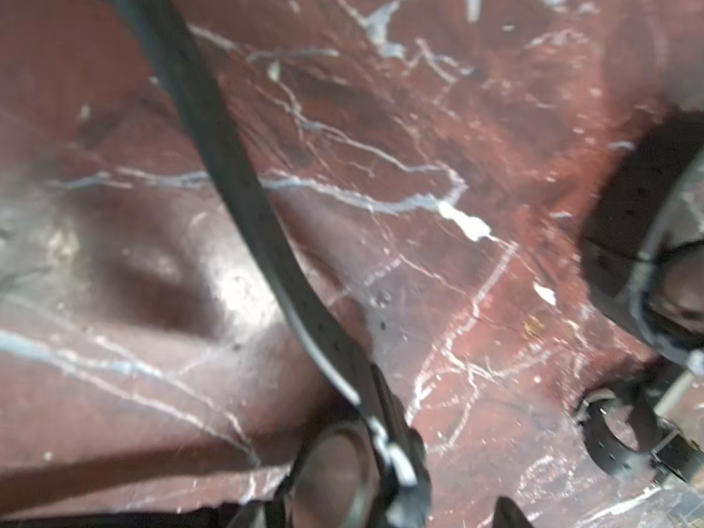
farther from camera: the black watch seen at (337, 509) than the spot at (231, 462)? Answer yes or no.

No.

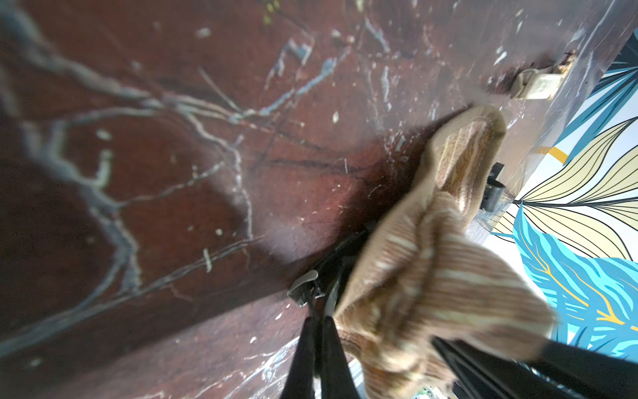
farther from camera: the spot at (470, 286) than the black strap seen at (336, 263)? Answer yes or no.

No.

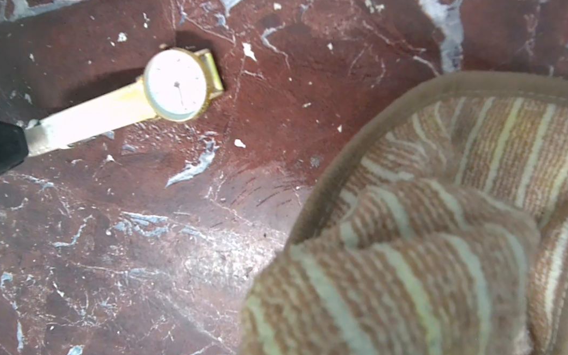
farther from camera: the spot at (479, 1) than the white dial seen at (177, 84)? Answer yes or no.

No.

